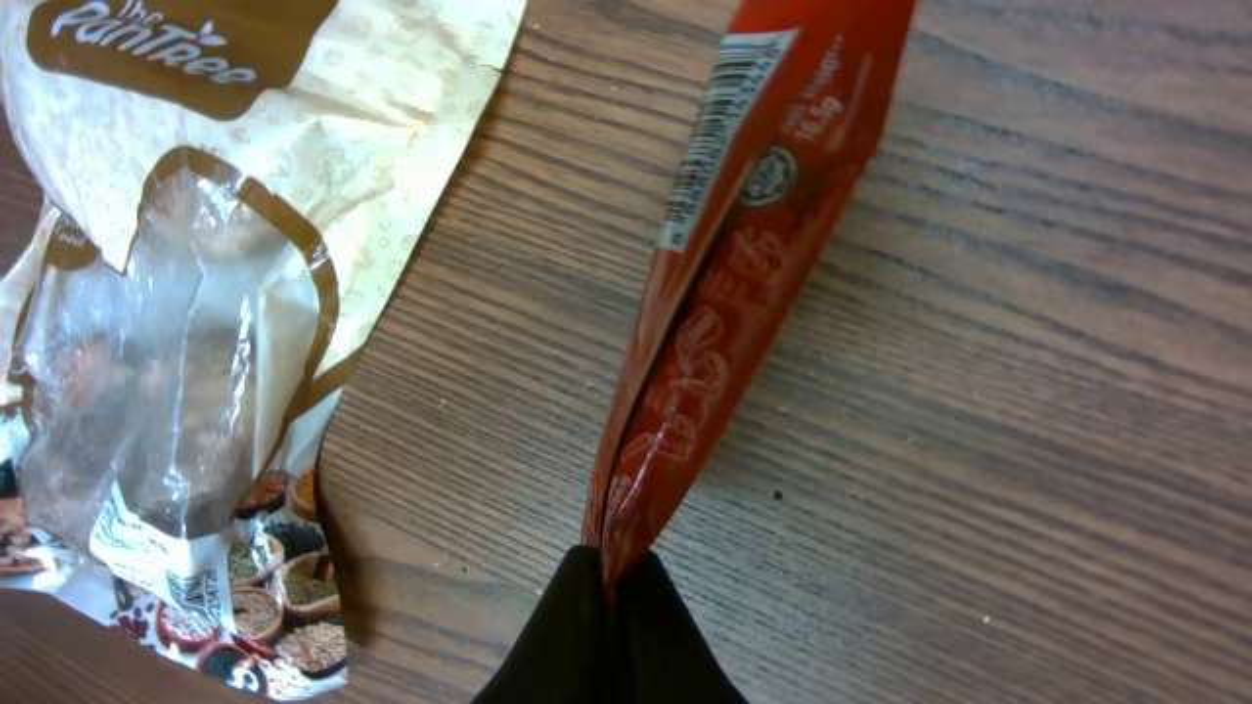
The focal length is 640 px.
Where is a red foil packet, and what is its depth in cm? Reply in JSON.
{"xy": [793, 116], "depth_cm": 7.4}
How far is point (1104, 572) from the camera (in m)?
0.133
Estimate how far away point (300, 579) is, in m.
0.181
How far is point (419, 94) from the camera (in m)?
0.144
